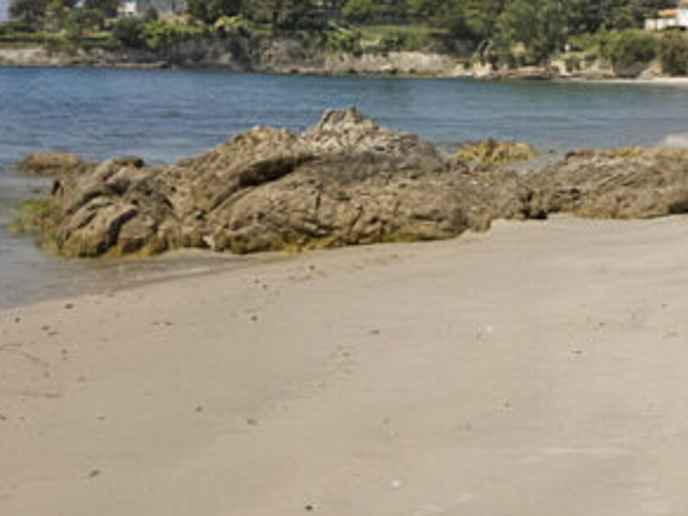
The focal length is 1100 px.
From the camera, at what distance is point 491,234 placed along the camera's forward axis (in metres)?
13.4

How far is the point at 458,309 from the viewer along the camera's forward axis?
867 centimetres

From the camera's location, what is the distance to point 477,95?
245 feet

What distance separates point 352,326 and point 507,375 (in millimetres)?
1953

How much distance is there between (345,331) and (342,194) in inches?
225

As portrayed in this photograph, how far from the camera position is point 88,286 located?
1138 centimetres

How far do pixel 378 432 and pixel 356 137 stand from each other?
9865 mm

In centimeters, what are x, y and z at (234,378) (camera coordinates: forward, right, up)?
(715, -68, -76)

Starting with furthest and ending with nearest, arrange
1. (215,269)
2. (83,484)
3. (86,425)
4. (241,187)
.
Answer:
(241,187) > (215,269) > (86,425) > (83,484)

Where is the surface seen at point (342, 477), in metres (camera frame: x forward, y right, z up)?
(5.22, 0.00, -1.02)

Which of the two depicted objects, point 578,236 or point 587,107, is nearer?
point 578,236

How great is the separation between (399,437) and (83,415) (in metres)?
1.94

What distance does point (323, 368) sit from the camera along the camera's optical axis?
7.20 metres

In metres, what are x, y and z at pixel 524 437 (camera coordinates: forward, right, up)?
(5.58, 0.92, -0.92)

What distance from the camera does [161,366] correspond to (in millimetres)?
7613

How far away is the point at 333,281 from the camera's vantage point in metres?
10.7

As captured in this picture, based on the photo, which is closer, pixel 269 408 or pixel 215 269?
pixel 269 408

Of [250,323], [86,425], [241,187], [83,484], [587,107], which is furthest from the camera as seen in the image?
[587,107]

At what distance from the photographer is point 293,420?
20.1 feet

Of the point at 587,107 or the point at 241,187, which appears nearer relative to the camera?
the point at 241,187

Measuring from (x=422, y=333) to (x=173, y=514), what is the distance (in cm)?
333

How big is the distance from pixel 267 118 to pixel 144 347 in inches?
1479

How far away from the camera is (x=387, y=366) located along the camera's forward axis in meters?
7.10
